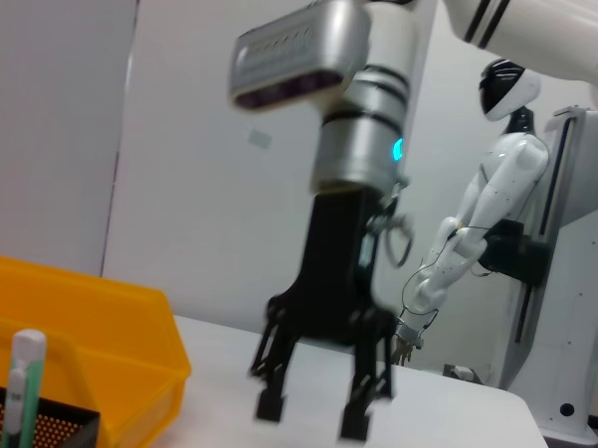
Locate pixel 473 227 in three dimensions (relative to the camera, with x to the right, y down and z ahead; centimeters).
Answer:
(54.3, 1.3, 190.0)

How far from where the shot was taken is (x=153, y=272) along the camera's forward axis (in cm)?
87.6

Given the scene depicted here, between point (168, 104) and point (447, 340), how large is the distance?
6.491 ft

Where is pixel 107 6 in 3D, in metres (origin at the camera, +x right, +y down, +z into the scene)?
(-0.241, -0.275, 0.775)

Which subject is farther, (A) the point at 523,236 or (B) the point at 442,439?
(A) the point at 523,236

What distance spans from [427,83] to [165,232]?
6.572 ft

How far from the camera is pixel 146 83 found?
0.851m

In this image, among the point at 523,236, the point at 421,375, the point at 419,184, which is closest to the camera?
the point at 421,375

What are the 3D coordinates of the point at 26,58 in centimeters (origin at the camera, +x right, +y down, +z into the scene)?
(-28.2, -17.2, 63.5)

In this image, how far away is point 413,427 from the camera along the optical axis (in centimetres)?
61.7

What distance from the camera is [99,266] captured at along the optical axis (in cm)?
88.5

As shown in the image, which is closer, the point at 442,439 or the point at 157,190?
the point at 442,439

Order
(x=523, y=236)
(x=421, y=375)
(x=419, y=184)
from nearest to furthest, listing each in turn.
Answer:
(x=421, y=375), (x=523, y=236), (x=419, y=184)

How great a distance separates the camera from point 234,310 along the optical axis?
867mm

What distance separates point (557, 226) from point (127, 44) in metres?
1.509

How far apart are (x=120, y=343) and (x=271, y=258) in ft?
1.211

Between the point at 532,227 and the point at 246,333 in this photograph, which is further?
the point at 532,227

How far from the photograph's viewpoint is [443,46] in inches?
102.76

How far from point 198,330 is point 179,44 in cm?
39.3

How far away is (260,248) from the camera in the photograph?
0.855 metres

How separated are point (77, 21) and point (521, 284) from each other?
167.3 cm

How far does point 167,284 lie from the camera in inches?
34.46

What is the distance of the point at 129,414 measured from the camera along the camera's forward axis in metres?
0.409
